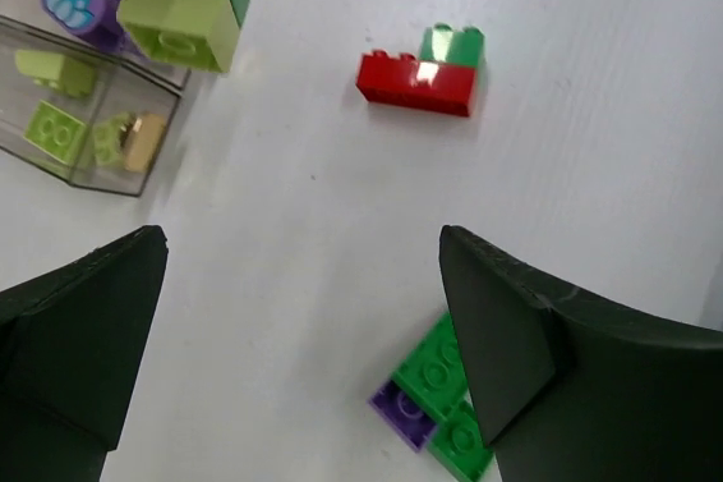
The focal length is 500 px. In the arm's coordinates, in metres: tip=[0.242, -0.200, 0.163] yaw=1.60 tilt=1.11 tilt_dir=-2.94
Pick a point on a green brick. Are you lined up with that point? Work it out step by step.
Green brick: pixel (457, 449)
Spot straight below the gripper: (394, 257)
Error right in the image ≈ 0.032 m
Error up in the image ≈ -0.096 m
Image right, in the arm's axes = (cos(yaw), sin(yaw)) = (cos(1.60), sin(1.60)) = (-0.029, 1.000)
Image up, in the arm's axes = (-sin(yaw), cos(yaw)) = (-1.000, -0.029)
Move = error right * image right + error up * image up = 0.032 * (-0.029, 1.000) + (-0.096) * (-1.000, -0.029) = (0.095, 0.035) m
Goal = tip + move = (0.242, -0.200) + (0.095, 0.035) = (0.337, -0.165) m
Distance to move = sqrt(0.095^2 + 0.035^2) = 0.101 m
Lined up (within 0.02 m)? 0.101 >= 0.02, so no
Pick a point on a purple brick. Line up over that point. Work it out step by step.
Purple brick: pixel (392, 404)
Spot straight below the gripper: (394, 257)
Error right in the image ≈ 0.005 m
Error up in the image ≈ -0.071 m
Image right, in the arm's axes = (cos(yaw), sin(yaw)) = (cos(1.60), sin(1.60)) = (-0.029, 1.000)
Image up, in the arm's axes = (-sin(yaw), cos(yaw)) = (-1.000, -0.029)
Move = error right * image right + error up * image up = 0.005 * (-0.029, 1.000) + (-0.071) * (-1.000, -0.029) = (0.071, 0.007) m
Goal = tip + move = (0.242, -0.200) + (0.071, 0.007) = (0.313, -0.193) m
Distance to move = sqrt(0.071^2 + 0.007^2) = 0.071 m
Lined up before the move (within 0.02 m)? 0.071 >= 0.02, so no
